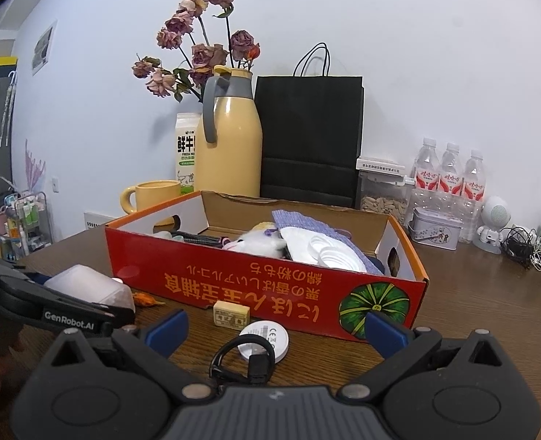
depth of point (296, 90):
22.0 inches.
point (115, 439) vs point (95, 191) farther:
Point (95, 191).
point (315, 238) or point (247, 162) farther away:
Point (247, 162).
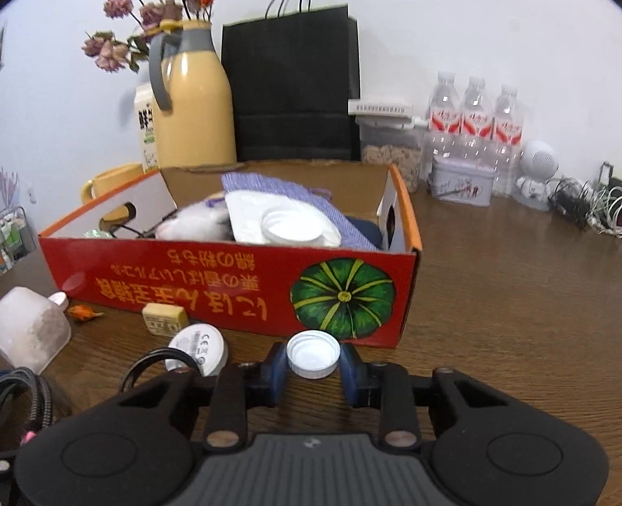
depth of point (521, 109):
16.3 inches.
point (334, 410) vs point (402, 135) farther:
Point (402, 135).
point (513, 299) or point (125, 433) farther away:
Point (513, 299).
